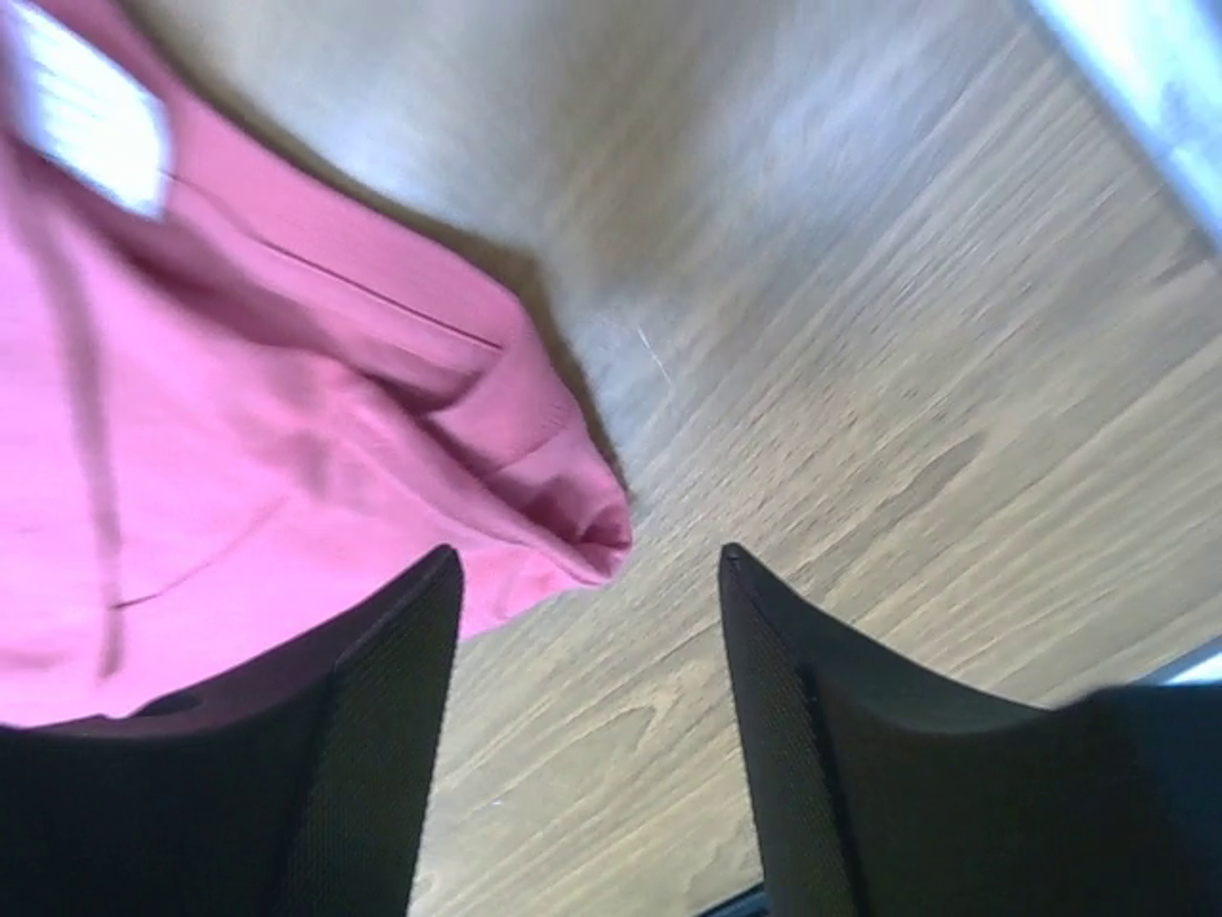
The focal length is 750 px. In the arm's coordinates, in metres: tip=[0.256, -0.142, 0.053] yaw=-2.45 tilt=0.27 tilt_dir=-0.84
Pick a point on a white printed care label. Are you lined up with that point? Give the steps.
White printed care label: pixel (90, 119)
Spot straight below the gripper: (593, 433)
Offset right in the picture ≈ -0.095 m
Offset up in the picture ≈ 0.075 m
Picture right, in the arm's axes = (cos(yaw), sin(yaw)) = (cos(-2.45), sin(-2.45)) = (-0.770, -0.638)
Picture up, in the arm's axes = (-sin(yaw), cos(yaw)) = (0.638, -0.770)
Move = offset right × picture right + offset up × picture up = -0.095 × (-0.770, -0.638) + 0.075 × (0.638, -0.770) = (0.121, 0.003) m
New position = tip + move = (0.256, -0.142) + (0.121, 0.003) = (0.377, -0.139) m
Length of the move = √(0.121² + 0.003²) = 0.121 m
Lined up (within 0.02 m)? 0.121 ≥ 0.02, so no
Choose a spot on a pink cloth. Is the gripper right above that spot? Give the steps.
Pink cloth: pixel (270, 396)
Spot straight below the gripper: (593, 433)
Offset right in the picture ≈ -0.078 m
Offset up in the picture ≈ 0.011 m
Picture right, in the arm's axes = (cos(yaw), sin(yaw)) = (cos(-2.45), sin(-2.45)) = (-0.770, -0.638)
Picture up, in the arm's axes = (-sin(yaw), cos(yaw)) = (0.638, -0.770)
Move = offset right × picture right + offset up × picture up = -0.078 × (-0.770, -0.638) + 0.011 × (0.638, -0.770) = (0.067, 0.041) m
New position = tip + move = (0.256, -0.142) + (0.067, 0.041) = (0.323, -0.101) m
Length of the move = √(0.067² + 0.041²) = 0.079 m
Lined up (within 0.02 m)? 0.079 ≥ 0.02, so no
